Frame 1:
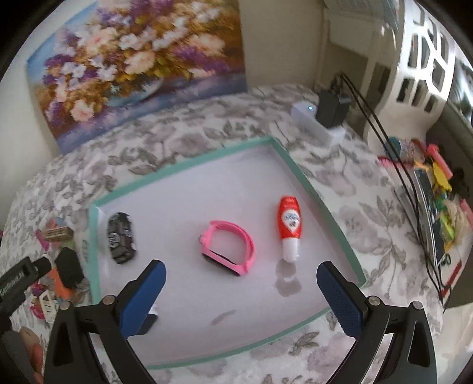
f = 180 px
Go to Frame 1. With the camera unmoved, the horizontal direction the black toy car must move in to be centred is right.
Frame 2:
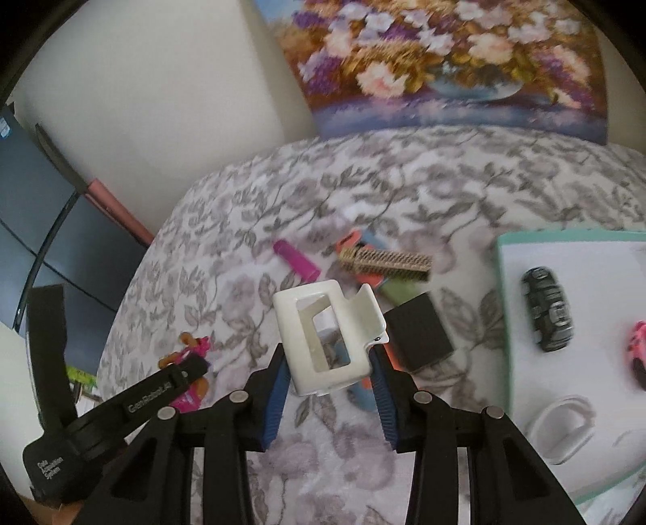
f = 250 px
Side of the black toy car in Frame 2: right.
